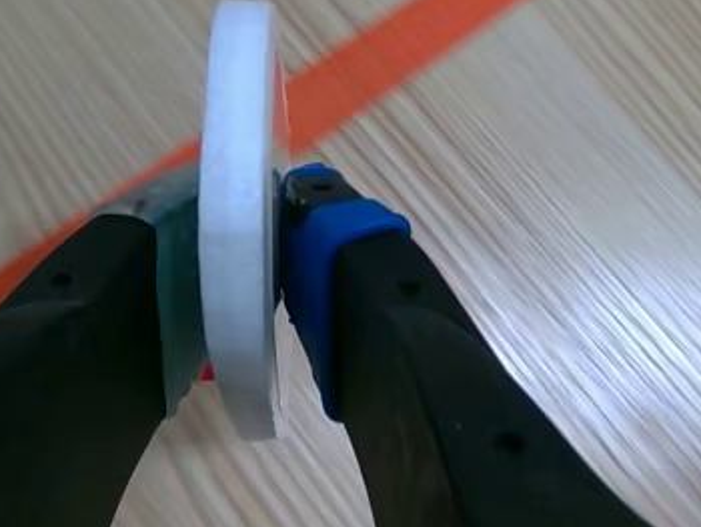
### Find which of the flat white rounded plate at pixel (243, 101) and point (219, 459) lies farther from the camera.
I'd go with point (219, 459).

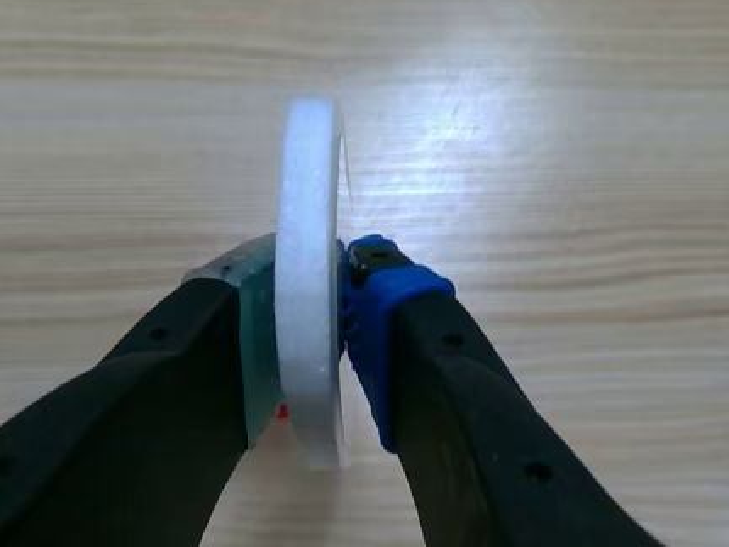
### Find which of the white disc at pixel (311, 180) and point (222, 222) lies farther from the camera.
I'd go with point (222, 222).

